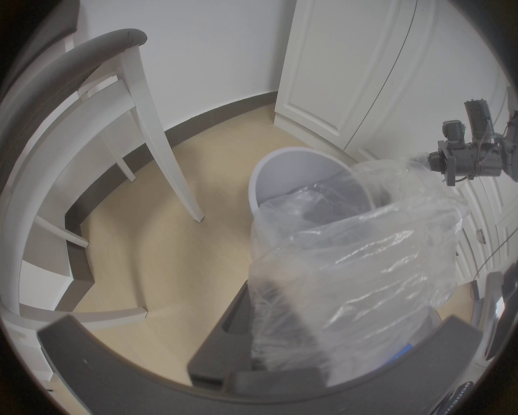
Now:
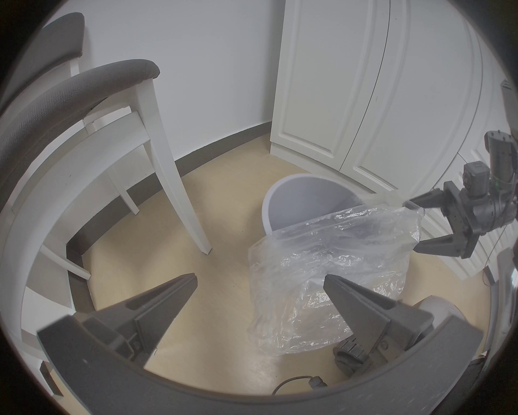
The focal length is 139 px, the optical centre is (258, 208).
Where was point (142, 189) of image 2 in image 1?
[139, 156]
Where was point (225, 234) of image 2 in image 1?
[218, 203]
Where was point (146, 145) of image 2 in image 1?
[133, 112]
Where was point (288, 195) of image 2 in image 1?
[282, 168]
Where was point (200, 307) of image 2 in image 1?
[190, 273]
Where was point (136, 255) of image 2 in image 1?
[131, 222]
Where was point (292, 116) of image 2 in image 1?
[300, 87]
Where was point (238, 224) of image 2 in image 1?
[233, 194]
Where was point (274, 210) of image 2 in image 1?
[265, 183]
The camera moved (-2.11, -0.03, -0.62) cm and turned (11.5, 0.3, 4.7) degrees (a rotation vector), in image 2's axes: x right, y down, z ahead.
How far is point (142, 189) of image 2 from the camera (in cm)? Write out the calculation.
In image 1: (139, 156)
Lens distortion: too large to triangulate
Estimated depth: about 48.0 cm
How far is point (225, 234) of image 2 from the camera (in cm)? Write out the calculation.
In image 1: (218, 203)
Lens distortion: small
Corrected for the turn = (218, 203) rotated by (-11.5, -0.3, -4.7) degrees = (217, 235)
Shift in x = 217 - 225 = -8 px, too small to triangulate
Estimated depth: about 44.8 cm
